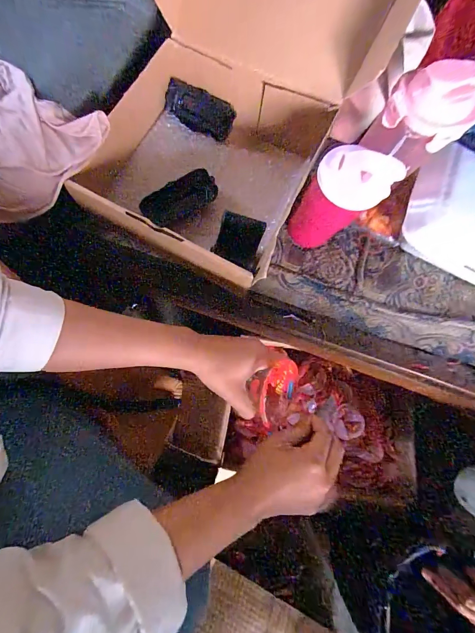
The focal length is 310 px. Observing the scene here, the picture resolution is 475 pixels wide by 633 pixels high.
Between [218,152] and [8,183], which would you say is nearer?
[8,183]

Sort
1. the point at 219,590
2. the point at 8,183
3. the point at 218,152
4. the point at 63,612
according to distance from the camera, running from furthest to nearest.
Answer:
the point at 219,590 > the point at 218,152 > the point at 8,183 > the point at 63,612

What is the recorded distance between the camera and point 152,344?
1.010 ft

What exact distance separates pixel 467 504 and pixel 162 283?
78.4cm

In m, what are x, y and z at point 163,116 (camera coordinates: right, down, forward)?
(-0.117, -0.314, 0.453)

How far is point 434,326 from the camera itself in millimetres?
470

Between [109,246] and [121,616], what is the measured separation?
14.01 inches

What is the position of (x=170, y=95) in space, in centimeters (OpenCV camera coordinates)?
(-10.8, -35.2, 45.9)

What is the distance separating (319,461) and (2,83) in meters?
0.58

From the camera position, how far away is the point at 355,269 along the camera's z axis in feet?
1.55

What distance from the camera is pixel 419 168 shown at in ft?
1.42

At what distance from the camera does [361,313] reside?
0.48 metres

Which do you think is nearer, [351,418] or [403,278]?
[403,278]

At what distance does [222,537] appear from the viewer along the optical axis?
298mm

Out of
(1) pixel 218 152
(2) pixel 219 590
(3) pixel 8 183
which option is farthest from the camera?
(2) pixel 219 590

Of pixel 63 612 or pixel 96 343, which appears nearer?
pixel 63 612

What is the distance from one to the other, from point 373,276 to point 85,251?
1.308ft

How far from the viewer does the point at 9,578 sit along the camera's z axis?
0.22 meters

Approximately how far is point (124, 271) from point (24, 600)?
0.33m

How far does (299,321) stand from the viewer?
49.5 centimetres

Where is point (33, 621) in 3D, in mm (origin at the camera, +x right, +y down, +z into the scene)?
(-137, 200, 207)

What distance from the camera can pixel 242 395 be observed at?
336 millimetres

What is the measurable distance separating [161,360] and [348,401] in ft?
1.46
